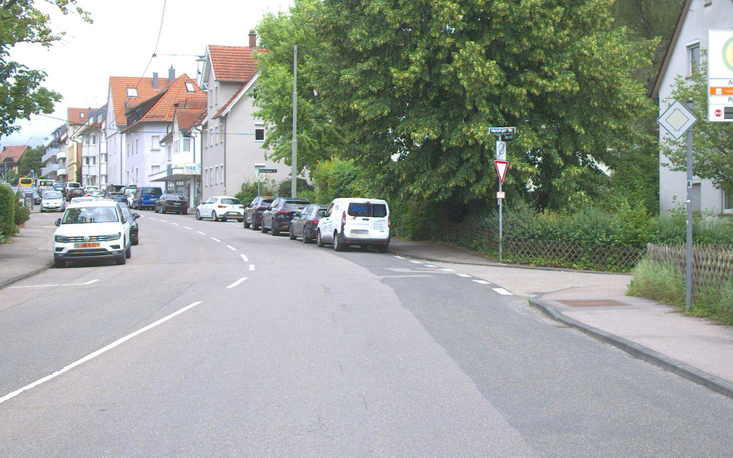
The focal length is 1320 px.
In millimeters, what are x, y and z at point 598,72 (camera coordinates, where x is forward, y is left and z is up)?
(42459, -7451, 5005)

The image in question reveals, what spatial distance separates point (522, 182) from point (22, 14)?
52.3ft

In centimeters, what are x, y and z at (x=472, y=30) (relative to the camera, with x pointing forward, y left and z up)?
(4169, -335, 623)

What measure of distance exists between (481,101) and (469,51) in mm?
1881

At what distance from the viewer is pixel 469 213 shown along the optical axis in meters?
47.0

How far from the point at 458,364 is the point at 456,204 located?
35.1 meters

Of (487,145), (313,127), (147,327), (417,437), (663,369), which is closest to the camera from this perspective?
(417,437)

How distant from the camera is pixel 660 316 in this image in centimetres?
1846

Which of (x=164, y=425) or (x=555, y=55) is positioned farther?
(x=555, y=55)

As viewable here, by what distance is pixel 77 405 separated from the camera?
34.0 feet

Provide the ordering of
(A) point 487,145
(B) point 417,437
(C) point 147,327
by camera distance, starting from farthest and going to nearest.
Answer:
(A) point 487,145 → (C) point 147,327 → (B) point 417,437

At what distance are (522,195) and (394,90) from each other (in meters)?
5.46

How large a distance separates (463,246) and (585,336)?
29.7 metres

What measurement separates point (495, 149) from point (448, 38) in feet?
13.2

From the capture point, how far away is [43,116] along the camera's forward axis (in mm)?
37541

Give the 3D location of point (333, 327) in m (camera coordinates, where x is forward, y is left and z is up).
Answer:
(16.62, 0.41, -1.24)

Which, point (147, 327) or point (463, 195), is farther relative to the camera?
point (463, 195)

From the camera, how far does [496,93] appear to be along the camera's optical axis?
41757 mm

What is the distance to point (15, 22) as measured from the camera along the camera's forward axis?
3535 cm

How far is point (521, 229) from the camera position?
40.9 meters

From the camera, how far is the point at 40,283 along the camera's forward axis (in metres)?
28.4

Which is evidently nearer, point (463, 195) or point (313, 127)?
point (463, 195)

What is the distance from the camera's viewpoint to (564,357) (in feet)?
45.9
